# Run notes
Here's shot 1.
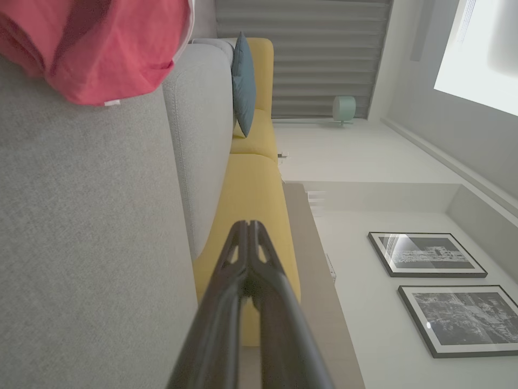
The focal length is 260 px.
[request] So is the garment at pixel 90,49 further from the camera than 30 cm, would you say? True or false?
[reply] False
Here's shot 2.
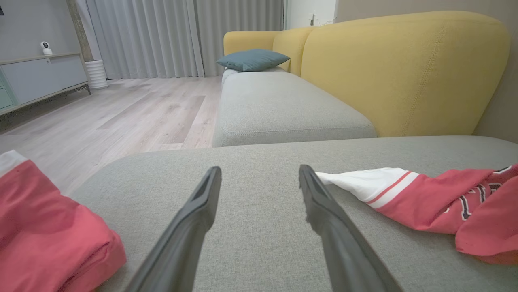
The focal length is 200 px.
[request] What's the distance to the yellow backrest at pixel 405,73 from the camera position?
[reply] Close to 59 cm.
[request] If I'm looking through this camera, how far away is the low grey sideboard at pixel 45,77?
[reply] Roughly 178 cm from the viewpoint.
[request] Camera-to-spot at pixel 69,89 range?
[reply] It's about 209 cm away.
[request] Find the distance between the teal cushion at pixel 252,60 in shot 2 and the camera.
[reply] Somewhere near 159 cm.
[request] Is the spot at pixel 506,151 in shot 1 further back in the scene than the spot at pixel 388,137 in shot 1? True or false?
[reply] False
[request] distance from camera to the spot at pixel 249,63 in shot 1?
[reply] Somewhere near 175 cm.
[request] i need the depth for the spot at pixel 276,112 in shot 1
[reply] Looks like 382 cm.
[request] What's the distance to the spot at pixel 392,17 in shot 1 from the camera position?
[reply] I'd say 325 cm.
